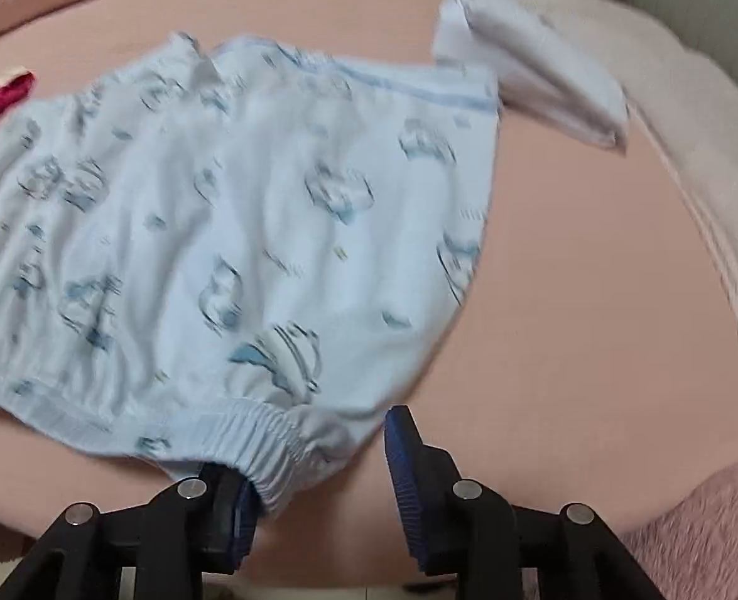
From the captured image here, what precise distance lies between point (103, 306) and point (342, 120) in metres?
0.182

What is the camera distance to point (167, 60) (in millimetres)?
246

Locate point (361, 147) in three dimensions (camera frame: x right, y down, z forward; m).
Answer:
(-0.003, -0.094, 0.224)

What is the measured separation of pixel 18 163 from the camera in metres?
0.191

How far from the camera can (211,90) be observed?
0.774 feet

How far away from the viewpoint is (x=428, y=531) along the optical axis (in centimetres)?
6.8

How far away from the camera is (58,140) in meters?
0.203

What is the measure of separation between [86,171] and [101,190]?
0.026 m

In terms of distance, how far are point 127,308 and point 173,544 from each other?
13.7 centimetres

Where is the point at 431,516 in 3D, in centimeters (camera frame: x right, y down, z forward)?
(1.4, 4.5, 7.1)

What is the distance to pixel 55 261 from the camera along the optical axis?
0.164 meters

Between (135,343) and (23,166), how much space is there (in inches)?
7.77

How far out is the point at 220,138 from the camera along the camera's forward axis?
209 mm

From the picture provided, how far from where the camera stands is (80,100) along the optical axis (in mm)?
226

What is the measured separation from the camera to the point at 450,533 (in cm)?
6.7

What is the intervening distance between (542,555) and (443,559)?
23mm

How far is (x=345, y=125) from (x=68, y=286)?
192 millimetres

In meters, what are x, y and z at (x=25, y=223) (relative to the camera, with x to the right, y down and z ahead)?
(-0.214, -0.054, 0.167)
